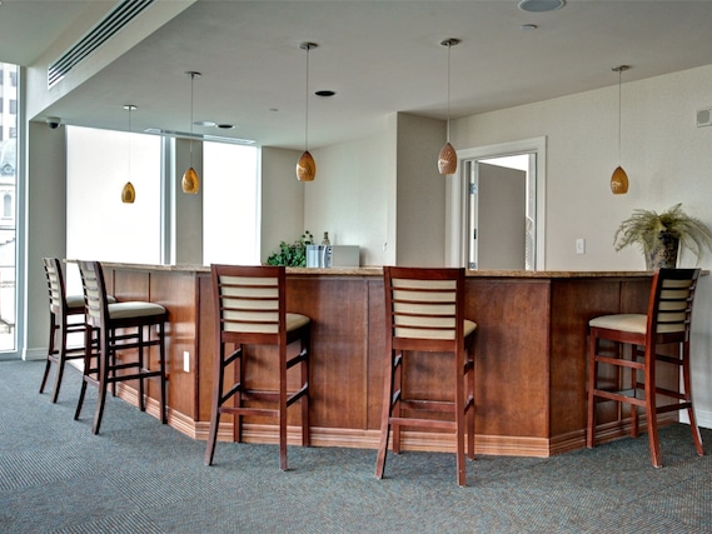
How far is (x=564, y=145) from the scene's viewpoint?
5.05 metres

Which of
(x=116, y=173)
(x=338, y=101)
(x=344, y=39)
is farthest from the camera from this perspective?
(x=116, y=173)

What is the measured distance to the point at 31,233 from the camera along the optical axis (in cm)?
620

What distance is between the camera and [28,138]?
6.17 metres

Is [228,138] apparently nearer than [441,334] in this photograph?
No

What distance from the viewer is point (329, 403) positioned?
3571mm

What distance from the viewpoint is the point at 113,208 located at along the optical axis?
6.73m

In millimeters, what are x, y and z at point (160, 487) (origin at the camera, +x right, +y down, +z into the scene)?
(-904, 1020, 2901)

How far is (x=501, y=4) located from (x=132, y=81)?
285 centimetres

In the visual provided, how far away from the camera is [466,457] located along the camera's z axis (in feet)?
11.1

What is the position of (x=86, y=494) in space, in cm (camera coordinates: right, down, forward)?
(-120, 102, 280)

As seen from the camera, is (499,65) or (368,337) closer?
(368,337)

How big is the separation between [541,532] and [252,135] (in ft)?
17.6

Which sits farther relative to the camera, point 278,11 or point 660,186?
point 660,186

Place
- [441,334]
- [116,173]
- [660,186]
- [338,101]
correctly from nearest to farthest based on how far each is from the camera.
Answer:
[441,334]
[660,186]
[338,101]
[116,173]

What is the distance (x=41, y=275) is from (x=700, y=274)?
5815 mm

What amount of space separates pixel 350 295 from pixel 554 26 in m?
1.90

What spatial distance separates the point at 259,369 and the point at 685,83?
3463mm

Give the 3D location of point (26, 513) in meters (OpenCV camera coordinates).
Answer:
(-1.37, 1.02, 2.61)

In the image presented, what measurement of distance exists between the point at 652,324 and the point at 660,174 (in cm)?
158

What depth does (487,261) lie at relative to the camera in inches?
237

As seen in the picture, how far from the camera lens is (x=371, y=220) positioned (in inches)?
271

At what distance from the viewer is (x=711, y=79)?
13.7ft
